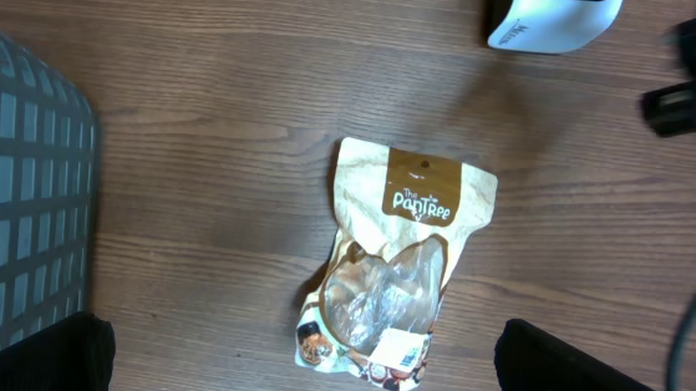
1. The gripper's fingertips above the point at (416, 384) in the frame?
Yes
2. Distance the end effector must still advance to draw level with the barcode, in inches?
7.8
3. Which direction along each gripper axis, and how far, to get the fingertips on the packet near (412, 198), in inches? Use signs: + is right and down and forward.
+3.9, +3.4, +9.6
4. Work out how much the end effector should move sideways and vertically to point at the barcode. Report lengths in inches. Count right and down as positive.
+4.0, +8.9
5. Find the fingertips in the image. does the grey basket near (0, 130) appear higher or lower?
Higher
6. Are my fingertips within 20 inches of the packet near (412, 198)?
Yes
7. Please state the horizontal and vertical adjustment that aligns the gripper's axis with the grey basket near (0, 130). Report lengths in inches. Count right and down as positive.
-6.6, -0.2
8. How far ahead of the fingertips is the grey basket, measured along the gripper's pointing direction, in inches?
5.7
